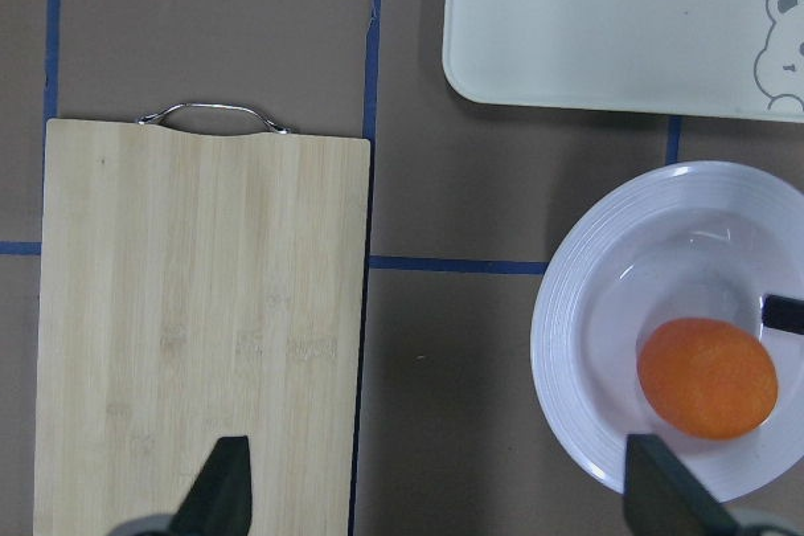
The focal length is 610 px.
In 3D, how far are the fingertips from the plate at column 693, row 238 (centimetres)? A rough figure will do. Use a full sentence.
The distance separating the plate at column 693, row 238 from the fingertips is 38 cm.
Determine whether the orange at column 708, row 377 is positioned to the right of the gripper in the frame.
yep
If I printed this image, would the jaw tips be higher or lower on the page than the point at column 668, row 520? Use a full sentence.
The jaw tips are higher in the image.
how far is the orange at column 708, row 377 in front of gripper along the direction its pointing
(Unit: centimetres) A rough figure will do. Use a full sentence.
The gripper's remaining advance to be level with the orange at column 708, row 377 is 25 cm.
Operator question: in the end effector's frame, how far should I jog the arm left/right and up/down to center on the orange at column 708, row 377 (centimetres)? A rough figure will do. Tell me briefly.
Go 21 cm right and 7 cm down.
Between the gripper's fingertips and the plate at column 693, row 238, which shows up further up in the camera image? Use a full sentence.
In the camera image, the plate at column 693, row 238 appears further up.
